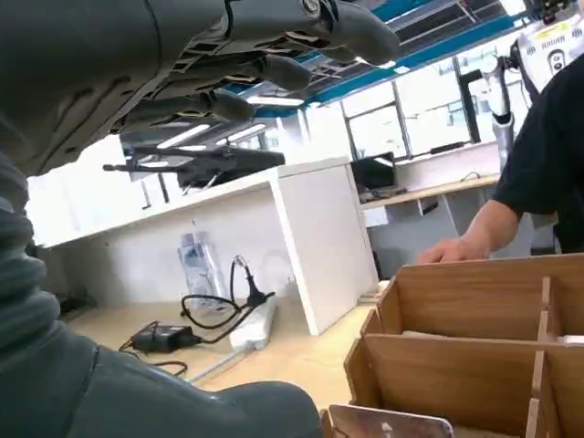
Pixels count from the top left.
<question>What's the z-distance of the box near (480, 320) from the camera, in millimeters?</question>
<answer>About 250 mm.</answer>
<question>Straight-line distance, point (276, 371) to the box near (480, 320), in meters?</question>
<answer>The distance is about 0.285 m.</answer>
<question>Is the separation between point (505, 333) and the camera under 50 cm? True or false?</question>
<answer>True.</answer>
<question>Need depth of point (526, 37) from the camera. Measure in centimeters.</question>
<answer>Roughly 167.2 cm.</answer>
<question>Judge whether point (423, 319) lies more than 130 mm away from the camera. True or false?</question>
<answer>True.</answer>
